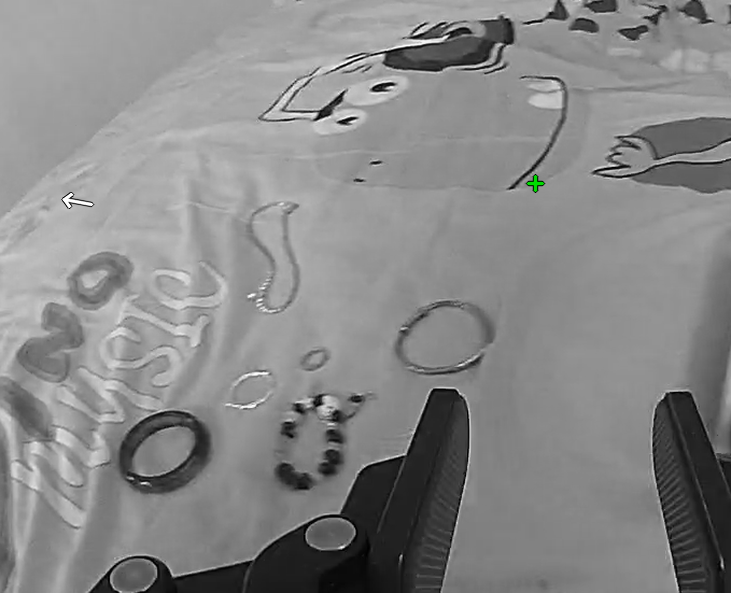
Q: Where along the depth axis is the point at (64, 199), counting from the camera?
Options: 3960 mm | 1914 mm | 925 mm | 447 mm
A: 925 mm
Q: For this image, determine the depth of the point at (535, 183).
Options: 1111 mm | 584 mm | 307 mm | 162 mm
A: 584 mm
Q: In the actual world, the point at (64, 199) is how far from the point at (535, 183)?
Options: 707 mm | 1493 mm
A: 707 mm
